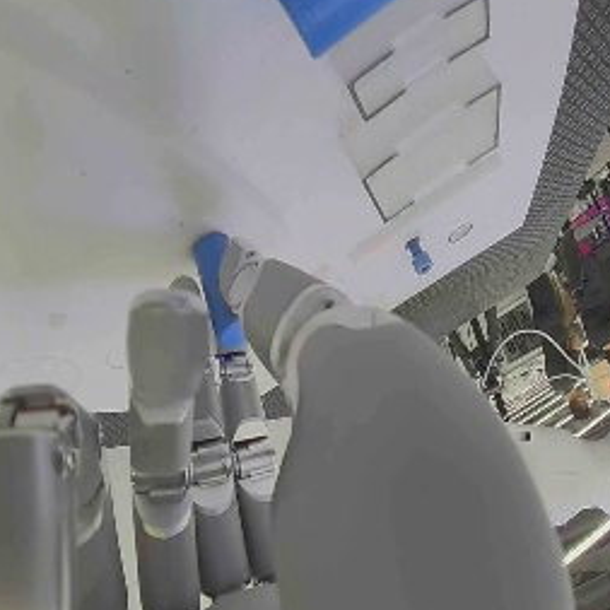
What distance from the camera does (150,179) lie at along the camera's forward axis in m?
0.114

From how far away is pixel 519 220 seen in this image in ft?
0.960

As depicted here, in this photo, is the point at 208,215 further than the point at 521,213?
No

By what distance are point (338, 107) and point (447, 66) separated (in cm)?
4.5

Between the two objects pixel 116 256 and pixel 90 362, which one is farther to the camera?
pixel 90 362

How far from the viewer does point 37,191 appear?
0.295 feet

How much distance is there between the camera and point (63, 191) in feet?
0.316

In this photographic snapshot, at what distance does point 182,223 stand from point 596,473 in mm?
523

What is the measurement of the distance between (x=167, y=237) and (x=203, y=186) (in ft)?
0.091

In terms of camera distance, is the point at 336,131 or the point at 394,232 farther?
the point at 394,232

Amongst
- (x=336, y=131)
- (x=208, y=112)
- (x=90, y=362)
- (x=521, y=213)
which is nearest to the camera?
(x=208, y=112)

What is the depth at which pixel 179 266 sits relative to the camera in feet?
0.526

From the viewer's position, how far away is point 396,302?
333 millimetres

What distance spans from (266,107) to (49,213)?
0.279ft

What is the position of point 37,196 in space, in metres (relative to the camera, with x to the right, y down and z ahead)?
(-0.093, -0.035, 0.091)

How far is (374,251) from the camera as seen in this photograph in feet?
0.750

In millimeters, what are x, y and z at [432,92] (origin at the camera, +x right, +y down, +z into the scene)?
(50, -71, 119)

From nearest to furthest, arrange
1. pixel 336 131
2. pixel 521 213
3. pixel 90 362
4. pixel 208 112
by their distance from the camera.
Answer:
pixel 208 112 → pixel 336 131 → pixel 90 362 → pixel 521 213

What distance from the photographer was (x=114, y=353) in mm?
192

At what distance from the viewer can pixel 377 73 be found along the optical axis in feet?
0.355

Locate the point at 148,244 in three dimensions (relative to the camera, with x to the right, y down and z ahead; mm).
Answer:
(-71, -24, 139)

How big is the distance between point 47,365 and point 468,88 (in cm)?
25.1

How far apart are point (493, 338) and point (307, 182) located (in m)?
0.770
